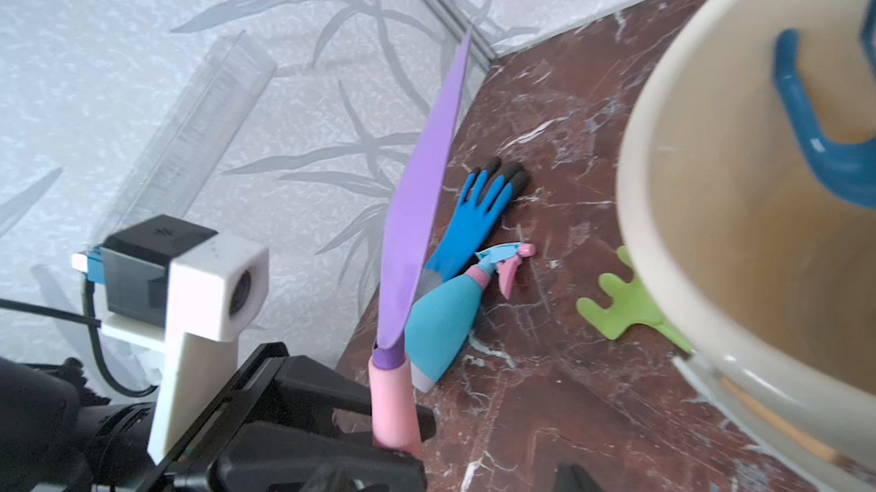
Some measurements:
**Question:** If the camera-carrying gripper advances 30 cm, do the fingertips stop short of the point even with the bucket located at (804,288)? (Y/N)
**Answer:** N.

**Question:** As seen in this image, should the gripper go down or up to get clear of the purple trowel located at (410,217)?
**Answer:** Down.

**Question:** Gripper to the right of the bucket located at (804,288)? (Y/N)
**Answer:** N.

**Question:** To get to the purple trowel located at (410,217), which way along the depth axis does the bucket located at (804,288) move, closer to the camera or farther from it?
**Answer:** Closer.

